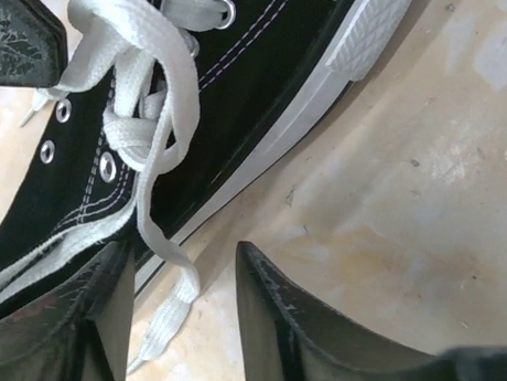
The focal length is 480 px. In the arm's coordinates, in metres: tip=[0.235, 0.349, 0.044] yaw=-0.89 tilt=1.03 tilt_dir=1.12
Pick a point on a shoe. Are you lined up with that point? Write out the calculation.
Shoe: pixel (237, 22)
Spot straight below the gripper: (181, 252)
Gap right in the image ≈ 0.021 m
Gap up in the image ≈ 0.068 m
Image right, in the arm's axes = (cos(yaw), sin(yaw)) = (cos(-0.89), sin(-0.89)) = (0.629, -0.777)
Image up, in the arm's axes = (-sin(yaw), cos(yaw)) = (0.777, 0.629)
Move = gap right × image right + gap up × image up = 0.021 × (0.629, -0.777) + 0.068 × (0.777, 0.629) = (0.066, 0.026) m
Goal = tip + move = (0.235, 0.349) + (0.066, 0.026) = (0.301, 0.375) m
Length of the move = √(0.066² + 0.026²) = 0.071 m
Lined up (within 0.02 m)? 0.071 ≥ 0.02, so no
